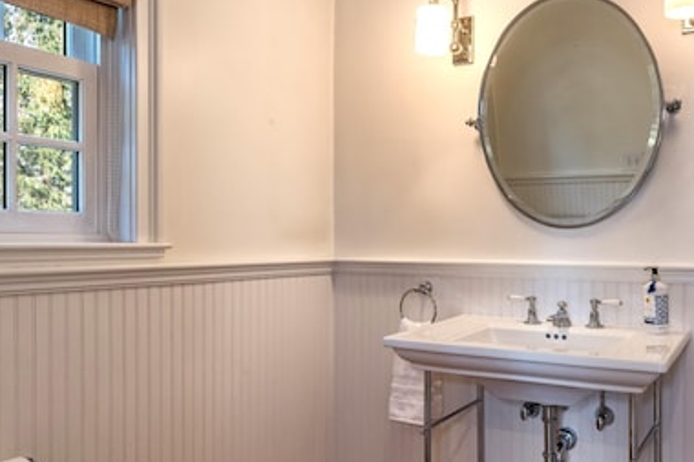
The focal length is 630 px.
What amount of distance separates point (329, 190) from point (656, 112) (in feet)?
4.25

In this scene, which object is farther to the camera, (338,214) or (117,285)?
(338,214)

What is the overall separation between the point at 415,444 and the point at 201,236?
112 cm

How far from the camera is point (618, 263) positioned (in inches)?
76.8

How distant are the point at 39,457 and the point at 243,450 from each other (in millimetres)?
721

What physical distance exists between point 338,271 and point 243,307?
1.65 feet

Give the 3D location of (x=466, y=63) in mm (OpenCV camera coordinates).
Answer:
(445, -618, 2283)

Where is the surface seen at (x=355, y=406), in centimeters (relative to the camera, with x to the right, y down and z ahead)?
(4, 71, 254)

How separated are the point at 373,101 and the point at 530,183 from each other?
75 cm

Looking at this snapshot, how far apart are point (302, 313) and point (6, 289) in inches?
43.1

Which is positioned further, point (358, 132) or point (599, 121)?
point (358, 132)

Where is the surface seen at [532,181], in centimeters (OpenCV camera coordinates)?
(65, -17, 213)

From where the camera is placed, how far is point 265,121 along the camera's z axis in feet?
7.63

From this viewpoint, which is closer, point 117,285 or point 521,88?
point 117,285

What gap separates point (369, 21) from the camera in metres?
2.55

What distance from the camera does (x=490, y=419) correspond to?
2.18 metres

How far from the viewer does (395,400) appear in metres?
2.25

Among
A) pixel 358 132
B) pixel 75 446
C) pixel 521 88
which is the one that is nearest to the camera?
pixel 75 446

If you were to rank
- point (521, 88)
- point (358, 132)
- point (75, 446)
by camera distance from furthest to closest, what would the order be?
1. point (358, 132)
2. point (521, 88)
3. point (75, 446)

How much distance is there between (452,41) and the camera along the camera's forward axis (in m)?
2.28

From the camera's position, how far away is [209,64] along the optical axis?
6.92ft

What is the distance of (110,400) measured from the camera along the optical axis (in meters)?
1.81

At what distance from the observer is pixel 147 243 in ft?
6.19
